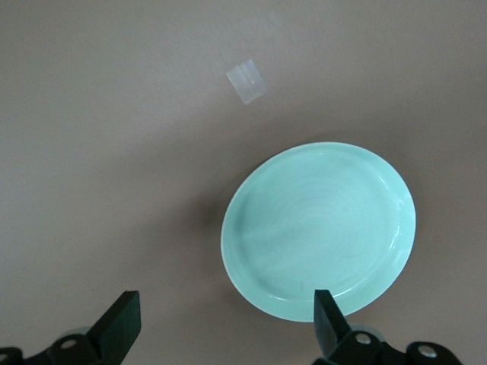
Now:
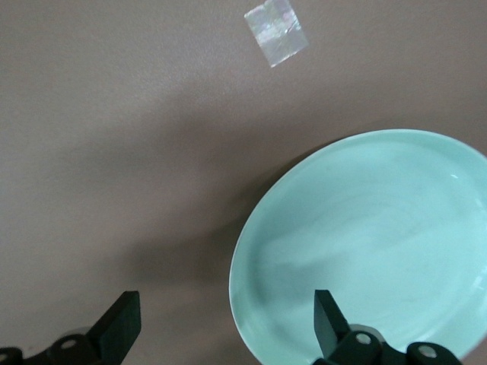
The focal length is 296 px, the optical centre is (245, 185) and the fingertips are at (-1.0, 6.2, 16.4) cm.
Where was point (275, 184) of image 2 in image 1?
[247, 178]
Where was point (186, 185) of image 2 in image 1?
[192, 179]
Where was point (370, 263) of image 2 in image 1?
[319, 231]
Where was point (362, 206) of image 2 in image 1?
[309, 192]
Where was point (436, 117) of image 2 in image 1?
[354, 132]
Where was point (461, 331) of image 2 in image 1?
[384, 276]
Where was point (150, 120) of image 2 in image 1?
[168, 139]
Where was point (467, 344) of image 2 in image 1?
[387, 285]
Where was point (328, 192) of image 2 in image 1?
[285, 183]
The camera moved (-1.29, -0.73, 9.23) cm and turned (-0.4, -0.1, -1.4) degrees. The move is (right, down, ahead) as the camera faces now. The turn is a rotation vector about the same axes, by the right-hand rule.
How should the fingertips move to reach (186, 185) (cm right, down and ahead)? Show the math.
Same point in image 1: (192, 179)
Lens distortion: small
With the camera's turn undone = (192, 179) rotated by (0.4, 0.1, 1.4) degrees = (193, 176)
Disparity in y = 176 − 185 = -9 px, too small to triangulate
Depth by eye ≈ 17.1 cm
Right of the camera = (x − centre x) × depth ÷ focal length = (186 − 245) × 17.1 ÷ 296 = -3.4 cm
Down from the camera = (y − centre y) × depth ÷ focal length = (185 − 185) × 17.1 ÷ 296 = 0.0 cm
Offset = (right, down, depth) − fingertips = (-3.4, 0.0, 17.1) − (-1.0, 6.2, 16.4) = (-2.4, -6.2, 0.7) cm
Would the fingertips close on that exact spot? no
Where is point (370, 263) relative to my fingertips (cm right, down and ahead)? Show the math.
Same point in image 1: (319, 231)
Lens distortion: small
With the camera's turn undone = (319, 231) rotated by (0.4, 0.1, 1.4) degrees = (318, 231)
Disparity in x = 318 − 370 = -52 px
Pixels from centre = 318 − 245 = 73 px
Depth = (focal length × move right − pixels from centre × move ahead) ÷ disparity = (296 × (-1.29) − 73 × 9.23) ÷ (-52) = (-381.84 − 673.79) ÷ (-52) = -1055.63 ÷ (-52) = 20.3 cm
Right of the camera = (x − centre x) × depth ÷ focal length = (370 − 245) × 20.3 ÷ 296 = 8.6 cm
Down from the camera = (y − centre y) × depth ÷ focal length = (263 − 185) × 20.3 ÷ 296 = 5.3 cm
Offset = (right, down, depth) − fingertips = (8.6, 5.3, 20.3) − (-1.0, 6.2, 16.4) = (9.6, -0.9, 3.9) cm
Would the fingertips close on that exact spot? no
